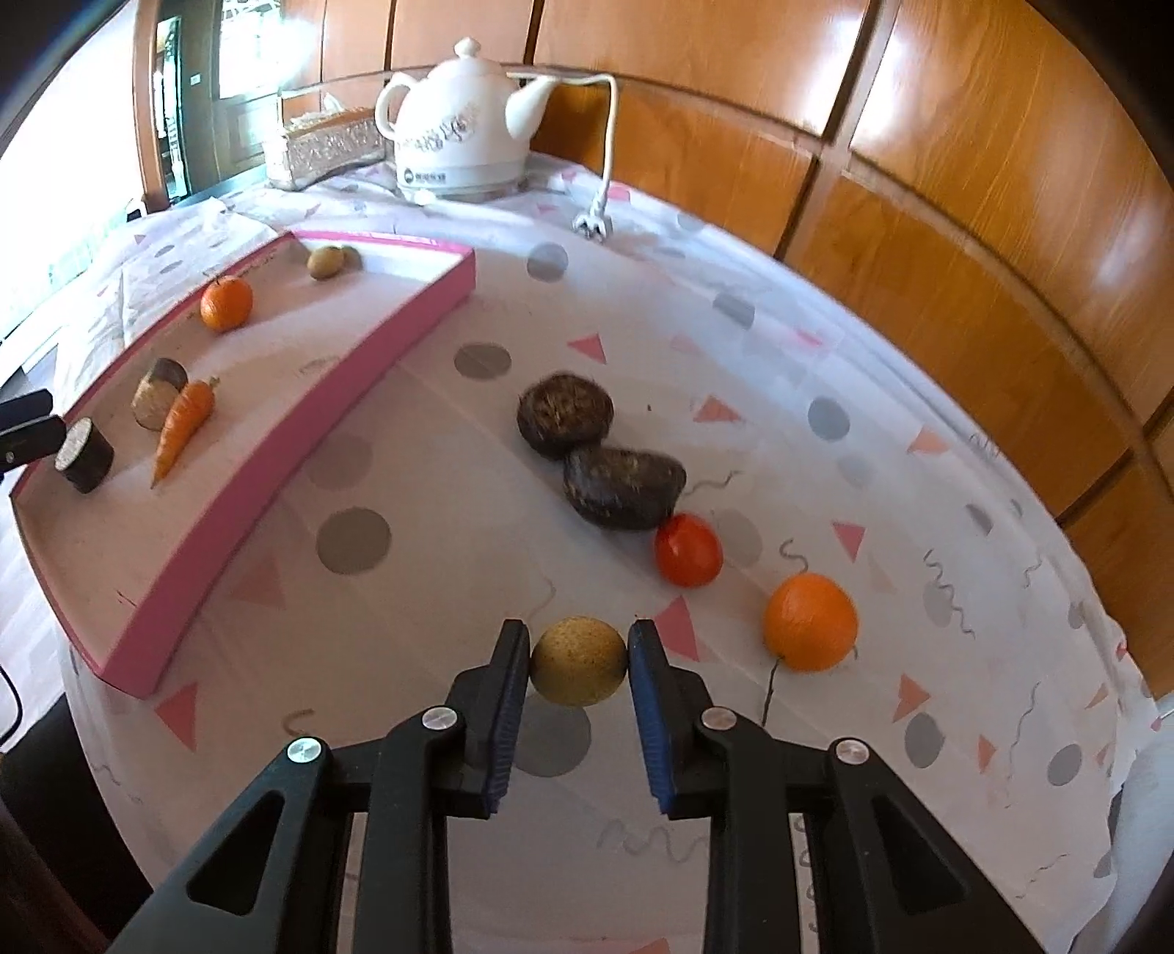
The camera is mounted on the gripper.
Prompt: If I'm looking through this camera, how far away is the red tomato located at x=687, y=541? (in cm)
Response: Depth: 17.0 centimeters.

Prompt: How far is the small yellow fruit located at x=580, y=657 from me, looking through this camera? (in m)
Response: 0.114 meters.

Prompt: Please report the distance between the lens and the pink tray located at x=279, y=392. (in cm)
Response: That's 19.7 centimeters.

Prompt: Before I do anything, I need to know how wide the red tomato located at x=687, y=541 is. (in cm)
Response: My estimate is 2.7 centimeters.

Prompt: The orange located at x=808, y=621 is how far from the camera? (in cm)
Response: I'd estimate 15.2 centimeters.

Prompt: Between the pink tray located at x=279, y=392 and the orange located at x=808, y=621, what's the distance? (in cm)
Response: They're about 27.3 centimeters apart.

